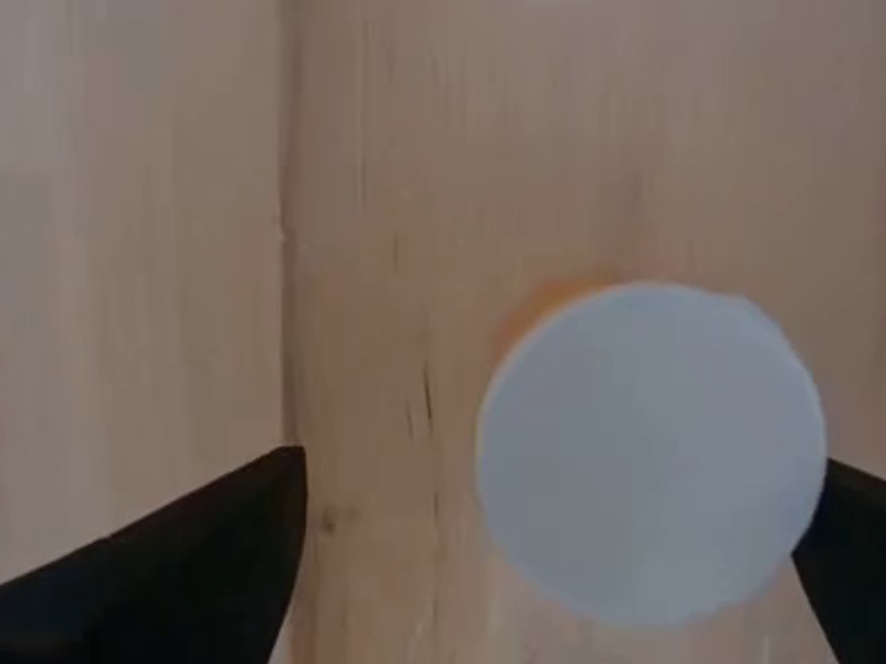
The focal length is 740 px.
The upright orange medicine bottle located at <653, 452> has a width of 4 cm.
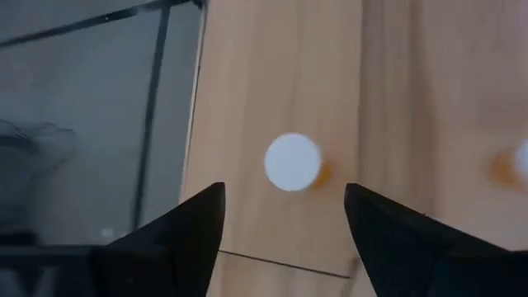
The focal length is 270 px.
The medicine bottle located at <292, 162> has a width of 5 cm.
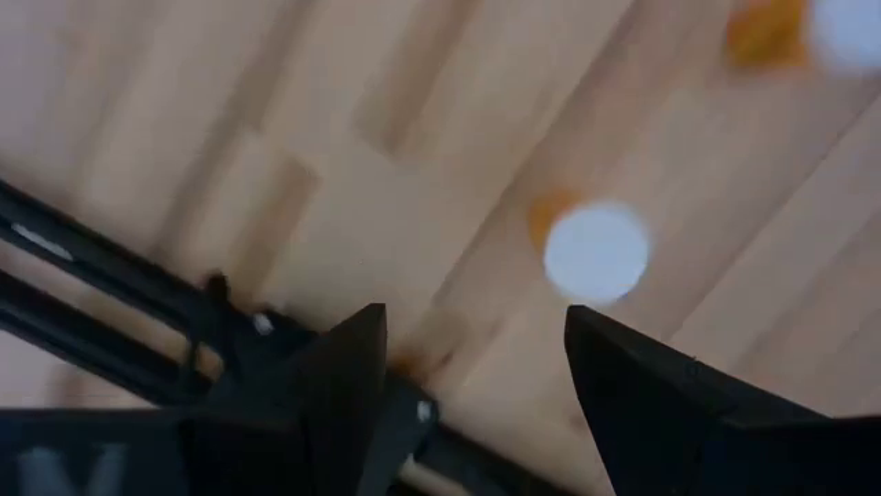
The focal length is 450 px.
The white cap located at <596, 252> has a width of 5 cm.
